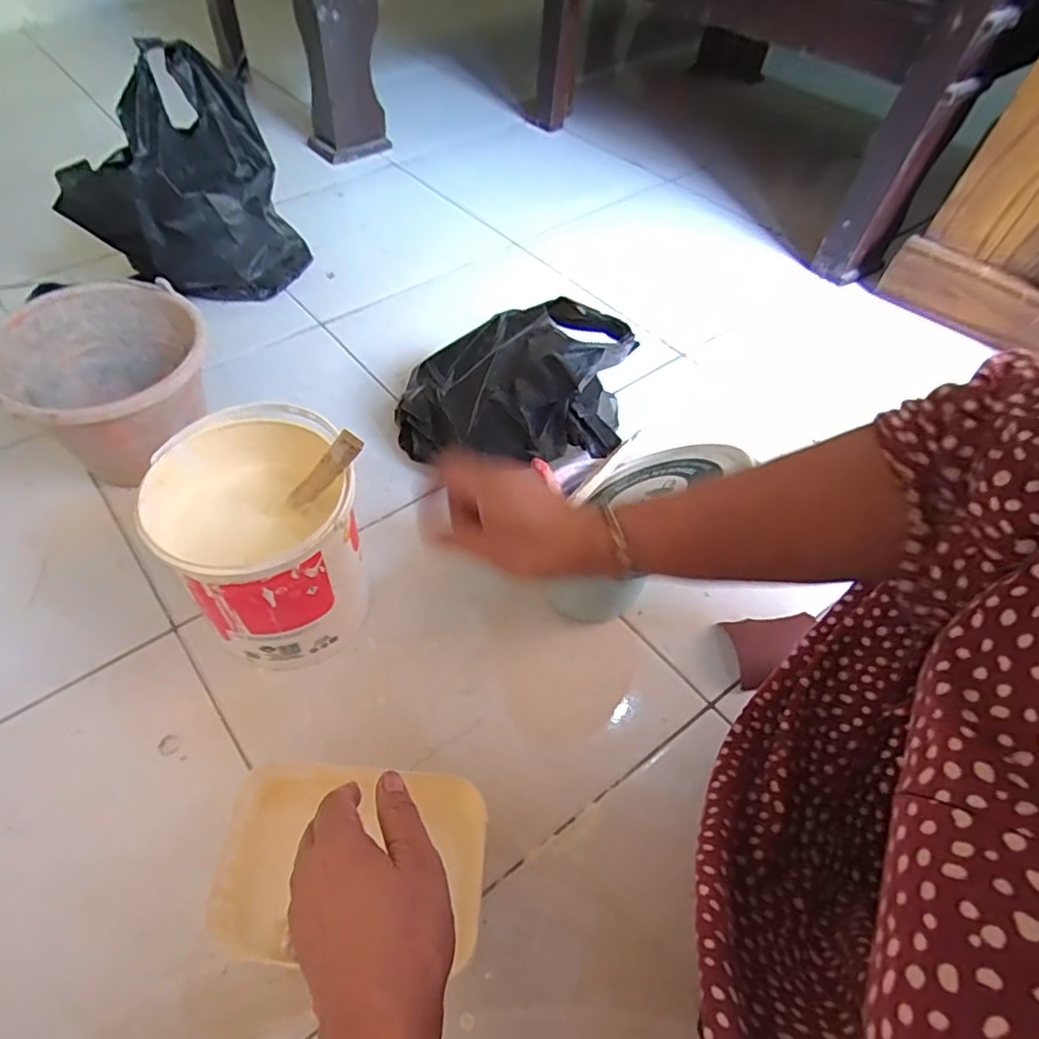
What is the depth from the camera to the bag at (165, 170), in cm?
86.9
